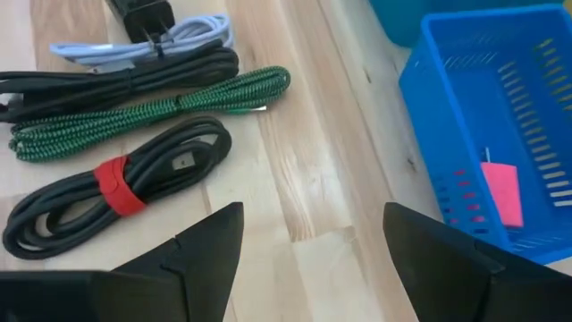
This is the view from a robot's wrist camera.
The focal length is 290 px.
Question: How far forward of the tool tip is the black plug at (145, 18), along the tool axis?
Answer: 4.2 inches more.

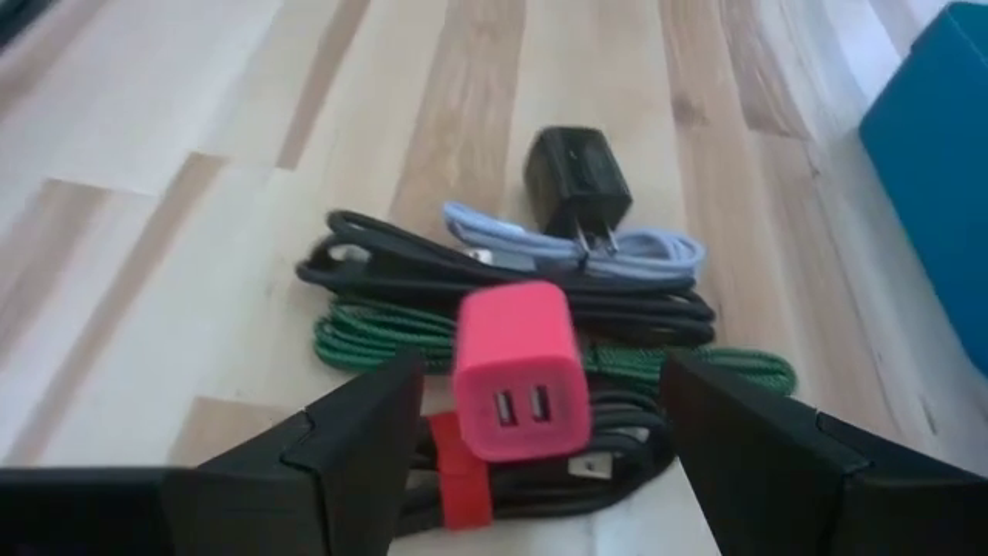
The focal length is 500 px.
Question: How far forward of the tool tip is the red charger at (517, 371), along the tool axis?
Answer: 0.4 inches more.

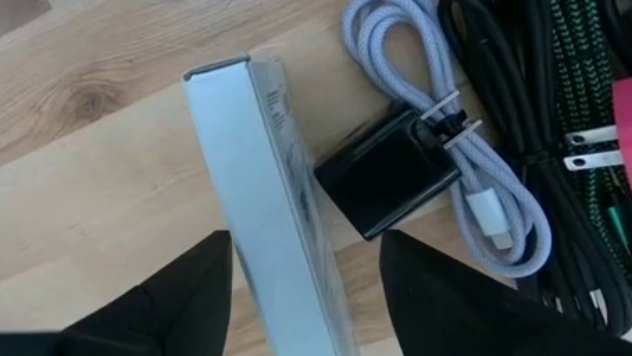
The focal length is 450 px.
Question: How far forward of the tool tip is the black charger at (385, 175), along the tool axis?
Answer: 1.6 inches more.

